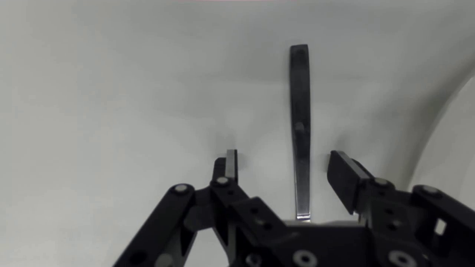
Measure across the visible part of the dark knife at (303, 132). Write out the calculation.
True span ≈ 1.2 cm
Edge pixels: (291, 132), (310, 132)
Apparent span = 310 - 291 = 19 px
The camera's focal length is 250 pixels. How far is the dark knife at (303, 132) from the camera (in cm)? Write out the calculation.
Depth = focal length × true span / apparent span = 250 × 1.2 / 19 = 15.8 cm
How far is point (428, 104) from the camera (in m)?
0.150
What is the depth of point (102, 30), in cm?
14.4
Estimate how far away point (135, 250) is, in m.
0.079
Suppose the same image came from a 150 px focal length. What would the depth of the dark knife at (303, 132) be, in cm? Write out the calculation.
Depth = focal length × true span / apparent span = 150 × 1.2 / 19 = 9.5 cm
